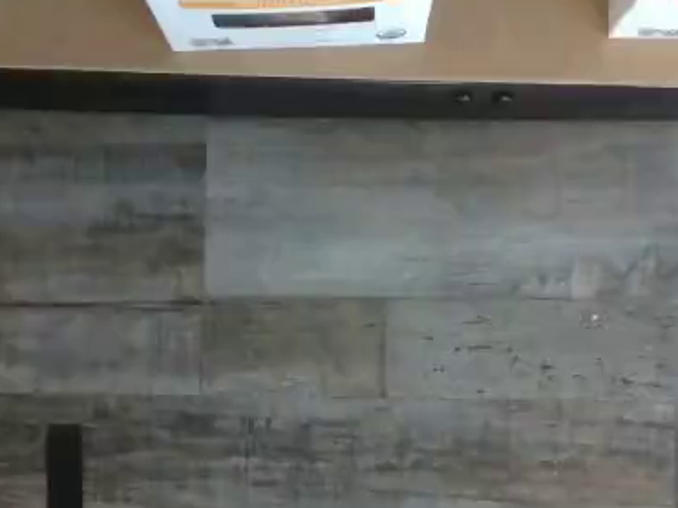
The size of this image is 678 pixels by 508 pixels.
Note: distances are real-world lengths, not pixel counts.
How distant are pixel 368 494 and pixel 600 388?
0.134 metres

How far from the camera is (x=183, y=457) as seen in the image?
22.60 inches

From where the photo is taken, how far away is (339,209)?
1.944ft

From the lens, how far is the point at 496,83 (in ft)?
1.745

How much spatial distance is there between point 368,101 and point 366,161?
3.9cm

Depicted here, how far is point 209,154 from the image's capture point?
0.599 m

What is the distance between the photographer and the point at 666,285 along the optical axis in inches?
22.92

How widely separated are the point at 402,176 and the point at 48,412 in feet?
0.744

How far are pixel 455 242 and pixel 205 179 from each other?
139 millimetres

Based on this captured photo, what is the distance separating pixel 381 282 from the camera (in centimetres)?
58.6

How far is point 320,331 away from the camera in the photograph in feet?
1.911

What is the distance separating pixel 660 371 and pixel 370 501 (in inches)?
6.55

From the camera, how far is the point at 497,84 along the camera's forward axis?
532 mm

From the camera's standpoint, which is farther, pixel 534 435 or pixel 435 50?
pixel 534 435

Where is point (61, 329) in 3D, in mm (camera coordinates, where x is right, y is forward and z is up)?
(-148, 585, -40)

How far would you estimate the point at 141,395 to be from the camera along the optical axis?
579mm

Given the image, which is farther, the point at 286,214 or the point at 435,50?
the point at 286,214

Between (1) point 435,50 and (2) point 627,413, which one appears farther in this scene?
(2) point 627,413

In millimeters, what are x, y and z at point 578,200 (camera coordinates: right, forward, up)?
(127, 591, 28)

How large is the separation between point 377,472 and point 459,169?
0.167 metres

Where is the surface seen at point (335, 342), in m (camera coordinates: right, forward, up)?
(-0.002, 0.582, -0.047)
